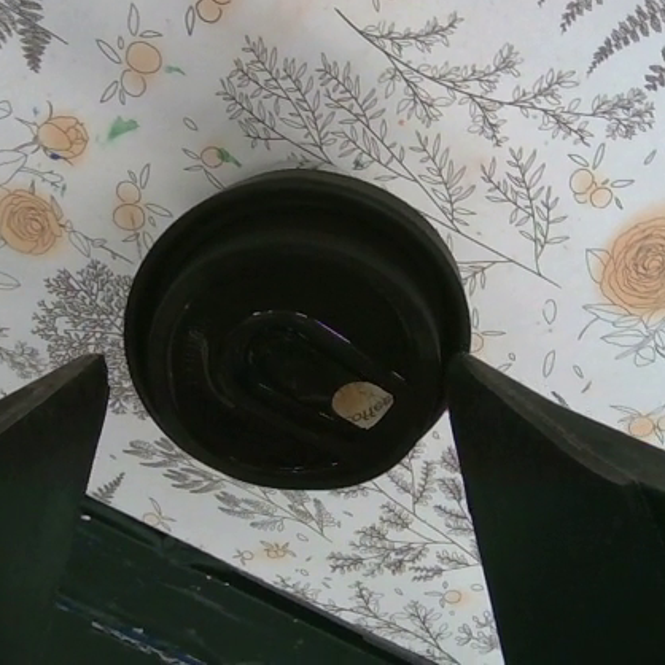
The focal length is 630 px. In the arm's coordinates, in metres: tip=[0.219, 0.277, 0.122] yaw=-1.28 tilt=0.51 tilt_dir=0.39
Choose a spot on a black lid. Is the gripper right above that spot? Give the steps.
Black lid: at (296, 318)
Going straight down, the gripper lands at: (275, 363)
Gap right in the image: about 0.005 m
Gap up in the image: about 0.013 m
Image right, in the arm's axes = (cos(yaw), sin(yaw)) = (cos(-1.28), sin(-1.28)) = (0.287, -0.958)
Image up, in the arm's axes = (-sin(yaw), cos(yaw)) = (0.958, 0.287)
Move = gap right * image right + gap up * image up = 0.005 * (0.287, -0.958) + 0.013 * (0.958, 0.287) = (0.014, -0.001) m
Goal = tip + move = (0.219, 0.277) + (0.014, -0.001) = (0.233, 0.276) m
Distance to move = sqrt(0.014^2 + (-0.001)^2) = 0.014 m
Lined up (within 0.02 m)? 0.014 < 0.02, so yes
